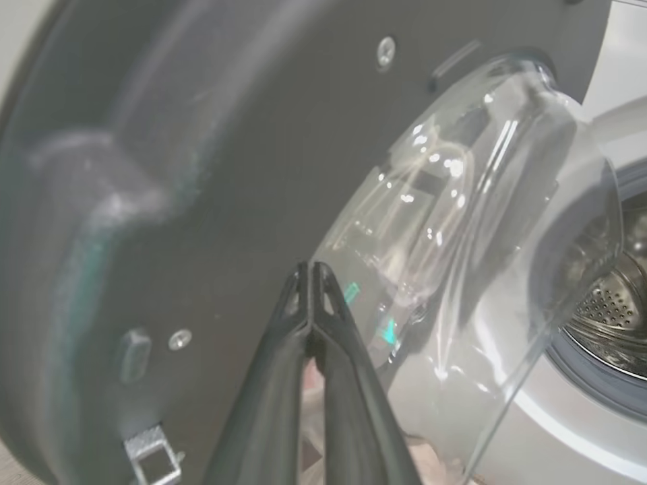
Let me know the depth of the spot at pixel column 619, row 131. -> 334 millimetres
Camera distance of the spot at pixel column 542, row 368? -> 453 millimetres
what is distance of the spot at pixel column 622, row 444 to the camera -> 416 millimetres
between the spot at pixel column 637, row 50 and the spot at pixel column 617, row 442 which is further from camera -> the spot at pixel column 617, row 442
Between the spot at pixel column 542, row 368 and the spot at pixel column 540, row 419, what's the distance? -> 79 millimetres
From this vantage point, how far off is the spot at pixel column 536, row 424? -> 463 millimetres
